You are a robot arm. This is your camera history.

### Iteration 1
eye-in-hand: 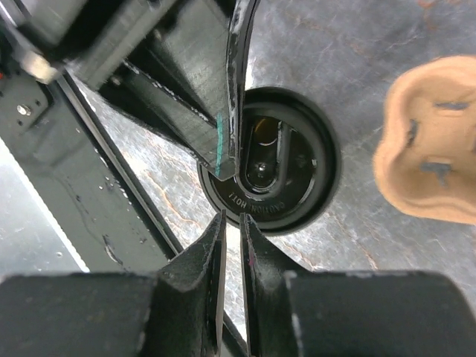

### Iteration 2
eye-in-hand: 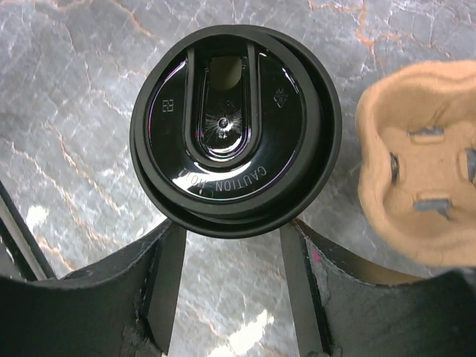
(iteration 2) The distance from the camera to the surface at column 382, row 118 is 0.18 metres.
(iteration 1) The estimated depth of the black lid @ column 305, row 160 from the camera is 0.15 metres.

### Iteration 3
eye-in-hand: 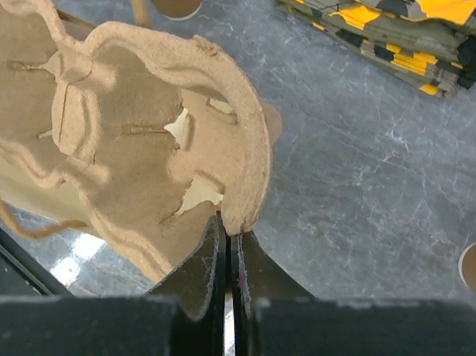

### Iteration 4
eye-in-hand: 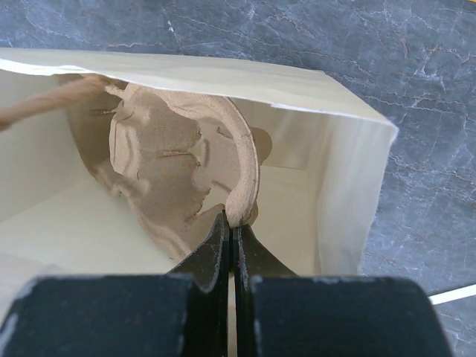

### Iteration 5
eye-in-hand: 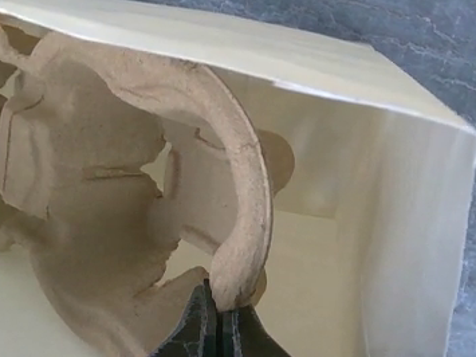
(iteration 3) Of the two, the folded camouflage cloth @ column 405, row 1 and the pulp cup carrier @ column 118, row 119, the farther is the folded camouflage cloth.

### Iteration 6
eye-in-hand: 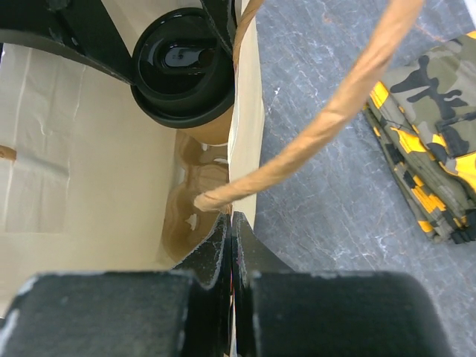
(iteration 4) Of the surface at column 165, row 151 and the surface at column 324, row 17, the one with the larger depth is the surface at column 324, row 17.
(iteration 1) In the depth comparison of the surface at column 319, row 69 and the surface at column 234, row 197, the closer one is the surface at column 234, row 197.
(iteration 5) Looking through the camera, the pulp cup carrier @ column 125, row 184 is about 0.19 metres away.
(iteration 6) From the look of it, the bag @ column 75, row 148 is 0.20 metres from the camera.
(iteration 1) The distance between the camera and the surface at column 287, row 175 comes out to 0.16 metres.
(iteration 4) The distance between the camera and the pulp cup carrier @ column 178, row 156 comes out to 0.19 metres.
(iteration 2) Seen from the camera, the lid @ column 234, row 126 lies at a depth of 0.11 metres.
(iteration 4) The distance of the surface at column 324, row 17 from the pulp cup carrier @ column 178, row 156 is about 0.22 metres.
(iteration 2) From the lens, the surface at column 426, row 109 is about 0.17 metres away.
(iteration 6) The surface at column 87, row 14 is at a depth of 0.16 metres.
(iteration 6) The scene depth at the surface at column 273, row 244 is 0.41 metres.
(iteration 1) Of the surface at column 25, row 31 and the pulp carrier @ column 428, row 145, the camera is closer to the surface at column 25, row 31.
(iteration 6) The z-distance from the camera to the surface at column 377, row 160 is 0.44 metres.
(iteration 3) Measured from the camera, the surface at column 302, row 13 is 0.47 metres away.
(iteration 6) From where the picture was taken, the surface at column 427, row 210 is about 0.41 metres away.
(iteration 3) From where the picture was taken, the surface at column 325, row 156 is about 0.47 metres away.
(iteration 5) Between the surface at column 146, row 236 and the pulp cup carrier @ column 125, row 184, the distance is 0.02 metres.
